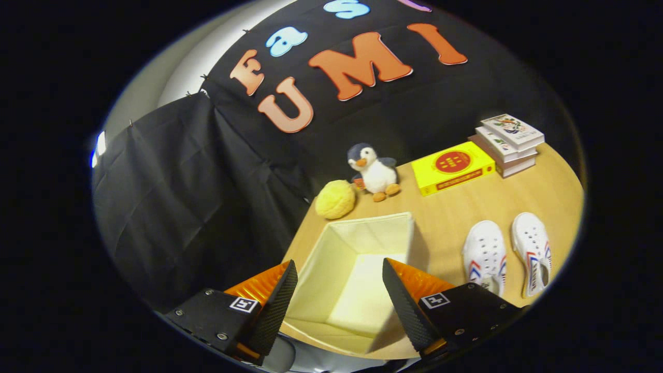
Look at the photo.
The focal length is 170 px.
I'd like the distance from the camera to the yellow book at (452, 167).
44.0 centimeters
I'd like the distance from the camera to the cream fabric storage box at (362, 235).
34.0 centimeters
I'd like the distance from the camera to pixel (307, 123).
77.9 centimeters
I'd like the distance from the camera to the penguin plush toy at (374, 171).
56.0 centimeters
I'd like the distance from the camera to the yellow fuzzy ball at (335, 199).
59.5 centimeters
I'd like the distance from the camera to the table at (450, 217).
35.8 centimeters
